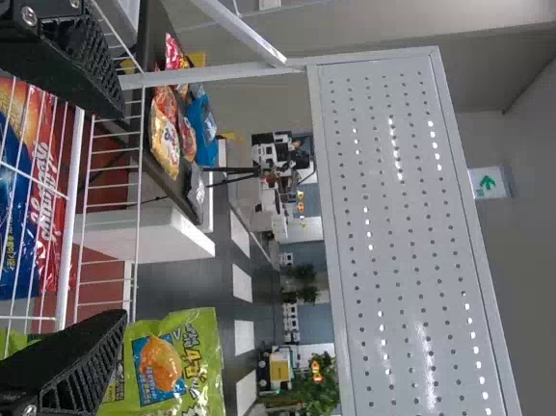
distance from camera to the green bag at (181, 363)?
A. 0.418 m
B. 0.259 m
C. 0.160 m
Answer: A
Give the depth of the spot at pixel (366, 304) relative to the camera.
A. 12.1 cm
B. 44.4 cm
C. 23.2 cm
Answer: B
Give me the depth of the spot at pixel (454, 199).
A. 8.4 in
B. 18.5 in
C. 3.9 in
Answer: B
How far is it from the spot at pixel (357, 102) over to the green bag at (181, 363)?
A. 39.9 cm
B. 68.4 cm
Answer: A
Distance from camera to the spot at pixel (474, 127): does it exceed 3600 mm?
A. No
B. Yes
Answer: A
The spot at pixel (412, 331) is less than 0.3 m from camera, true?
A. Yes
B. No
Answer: B
